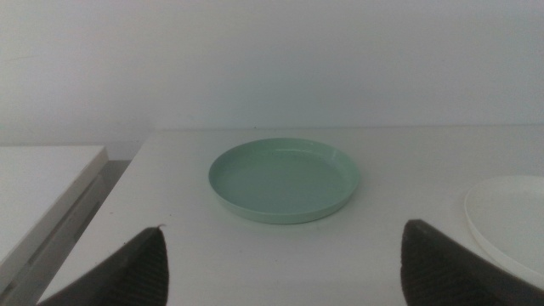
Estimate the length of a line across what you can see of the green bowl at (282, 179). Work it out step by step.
True size ≈ 18.0 cm
Opposite edges: (209, 181), (359, 181)
Apparent size = 359 - 209 = 150 px
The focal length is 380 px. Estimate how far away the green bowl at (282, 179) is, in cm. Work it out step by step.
Depth = focal length · true size / apparent size = 380 · 18.0 / 150 = 45.6 cm
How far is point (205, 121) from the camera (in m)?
0.633
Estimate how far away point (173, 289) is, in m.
0.332
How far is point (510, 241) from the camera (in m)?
0.373
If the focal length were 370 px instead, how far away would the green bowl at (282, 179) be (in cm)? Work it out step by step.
Depth = focal length · true size / apparent size = 370 · 18.0 / 150 = 44.4 cm
